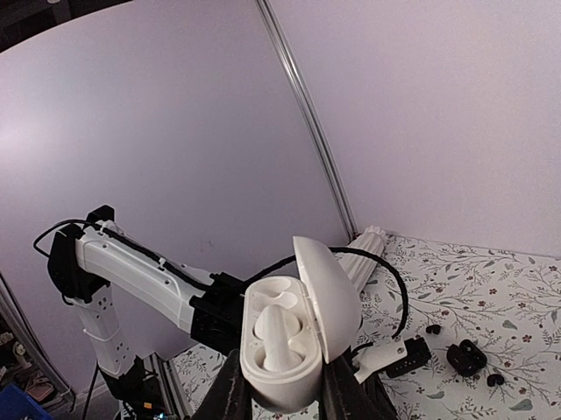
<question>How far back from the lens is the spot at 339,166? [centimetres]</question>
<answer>92.8 cm.</answer>
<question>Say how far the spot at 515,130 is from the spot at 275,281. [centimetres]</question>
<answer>Roughly 57.9 cm.</answer>
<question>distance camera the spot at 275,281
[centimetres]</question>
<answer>Looks like 10.7 cm.</answer>
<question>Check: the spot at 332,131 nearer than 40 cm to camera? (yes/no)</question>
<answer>no</answer>
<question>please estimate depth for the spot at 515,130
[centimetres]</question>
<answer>I'd say 43.3 cm.</answer>
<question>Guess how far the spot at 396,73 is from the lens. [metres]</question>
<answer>Depth: 0.608 m.</answer>
